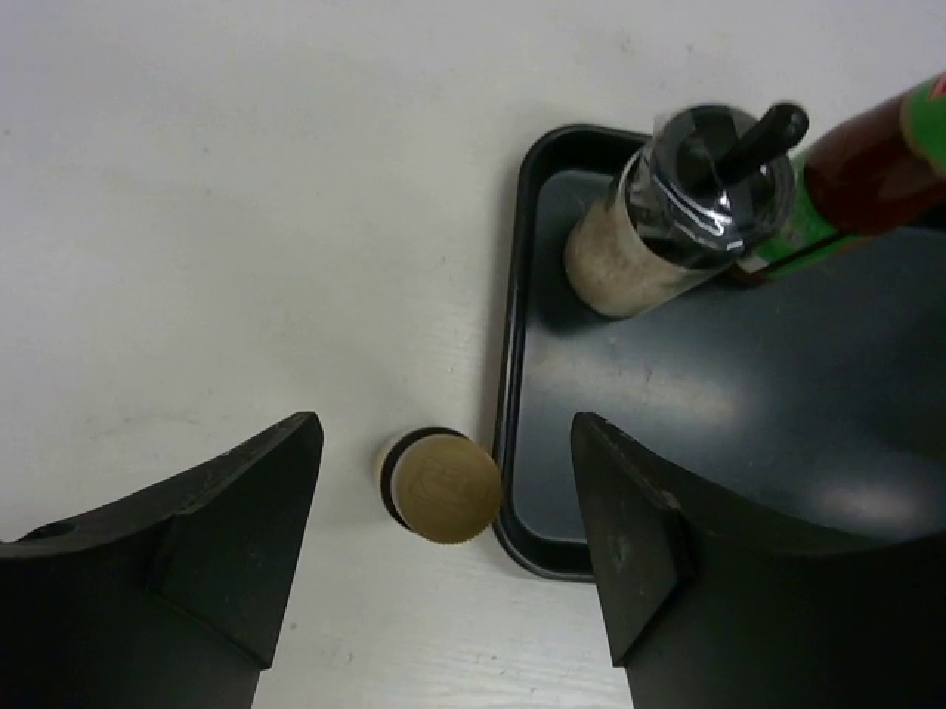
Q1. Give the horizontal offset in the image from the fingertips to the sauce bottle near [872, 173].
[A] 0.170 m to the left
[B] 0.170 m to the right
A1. [B]

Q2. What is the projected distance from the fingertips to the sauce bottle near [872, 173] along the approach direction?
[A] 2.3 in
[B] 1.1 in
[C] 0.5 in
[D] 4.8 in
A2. [D]

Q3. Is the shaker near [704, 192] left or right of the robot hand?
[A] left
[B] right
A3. [B]

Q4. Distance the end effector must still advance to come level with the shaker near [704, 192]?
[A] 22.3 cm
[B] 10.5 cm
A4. [B]

